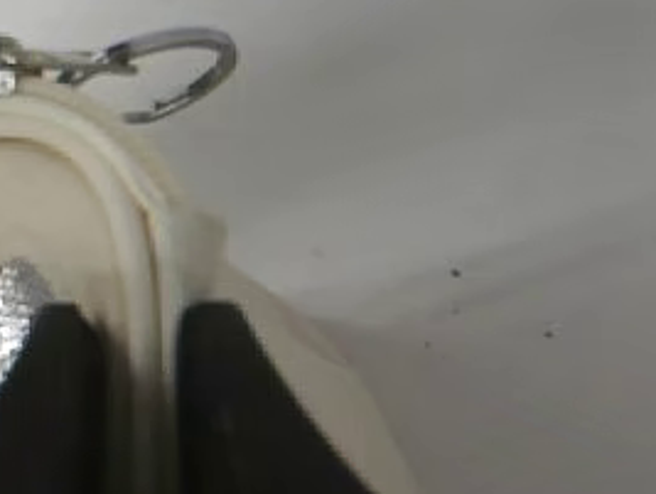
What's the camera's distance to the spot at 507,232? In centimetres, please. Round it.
22 centimetres
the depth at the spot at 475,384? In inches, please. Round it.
8 inches
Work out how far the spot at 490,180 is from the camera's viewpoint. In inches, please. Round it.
9 inches
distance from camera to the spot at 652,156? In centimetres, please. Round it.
21 centimetres
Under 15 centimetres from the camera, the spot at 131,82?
no
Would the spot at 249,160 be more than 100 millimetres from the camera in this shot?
yes
